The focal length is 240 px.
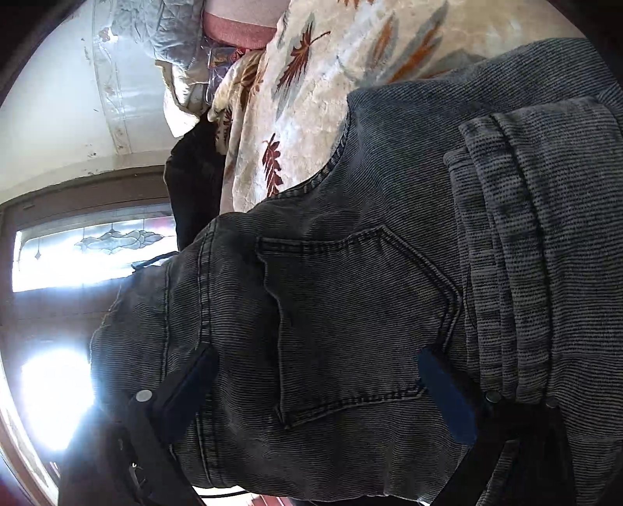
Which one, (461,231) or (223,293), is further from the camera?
(223,293)

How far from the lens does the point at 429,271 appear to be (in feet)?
0.338

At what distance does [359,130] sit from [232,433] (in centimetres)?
18.8

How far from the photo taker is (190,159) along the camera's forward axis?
1.816 ft

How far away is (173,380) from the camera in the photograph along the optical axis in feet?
0.248

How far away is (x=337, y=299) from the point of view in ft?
0.462

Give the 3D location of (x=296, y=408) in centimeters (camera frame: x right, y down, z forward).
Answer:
(-1.1, 7.6, 12.0)

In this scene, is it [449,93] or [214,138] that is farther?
[214,138]

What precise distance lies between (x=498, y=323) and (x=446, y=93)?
94mm

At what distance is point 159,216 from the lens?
0.992 metres

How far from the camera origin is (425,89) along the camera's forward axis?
2.83 inches

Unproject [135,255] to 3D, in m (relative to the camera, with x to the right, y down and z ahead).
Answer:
(-0.866, -0.094, 0.913)

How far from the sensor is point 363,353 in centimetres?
13.0

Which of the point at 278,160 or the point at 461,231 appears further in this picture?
the point at 278,160

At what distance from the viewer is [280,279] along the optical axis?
0.469ft

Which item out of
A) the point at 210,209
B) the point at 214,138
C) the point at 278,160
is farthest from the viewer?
the point at 214,138

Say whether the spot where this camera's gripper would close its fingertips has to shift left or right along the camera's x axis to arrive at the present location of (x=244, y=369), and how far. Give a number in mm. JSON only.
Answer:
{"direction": "left", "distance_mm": 38}

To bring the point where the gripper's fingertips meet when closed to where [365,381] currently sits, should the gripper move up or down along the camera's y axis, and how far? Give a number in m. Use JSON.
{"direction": "down", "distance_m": 0.025}

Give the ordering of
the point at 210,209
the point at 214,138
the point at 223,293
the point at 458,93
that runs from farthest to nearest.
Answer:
the point at 214,138 → the point at 210,209 → the point at 223,293 → the point at 458,93

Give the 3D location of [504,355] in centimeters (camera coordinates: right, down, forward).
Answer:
(6.9, 3.0, 6.4)

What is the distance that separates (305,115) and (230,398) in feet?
0.812

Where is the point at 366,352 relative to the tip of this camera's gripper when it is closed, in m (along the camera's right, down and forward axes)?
(0.028, 0.008, 0.000)

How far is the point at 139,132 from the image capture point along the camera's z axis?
779mm

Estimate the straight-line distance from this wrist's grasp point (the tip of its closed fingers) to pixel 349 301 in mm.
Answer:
29

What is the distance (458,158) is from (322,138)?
14.3 centimetres

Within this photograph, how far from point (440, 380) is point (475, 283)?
0.132 feet

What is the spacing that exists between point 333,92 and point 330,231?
0.425ft
